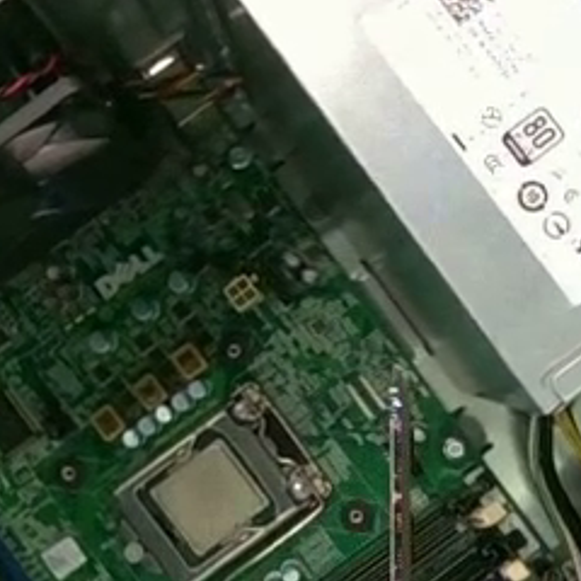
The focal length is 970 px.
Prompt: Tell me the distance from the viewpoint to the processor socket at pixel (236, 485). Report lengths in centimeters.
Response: 34.4 centimeters.

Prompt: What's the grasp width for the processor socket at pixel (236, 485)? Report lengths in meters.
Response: 0.066 meters.

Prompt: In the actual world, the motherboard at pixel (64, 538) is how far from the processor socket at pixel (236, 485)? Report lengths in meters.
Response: 0.066 meters.

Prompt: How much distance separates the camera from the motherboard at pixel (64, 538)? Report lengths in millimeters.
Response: 349 millimeters.

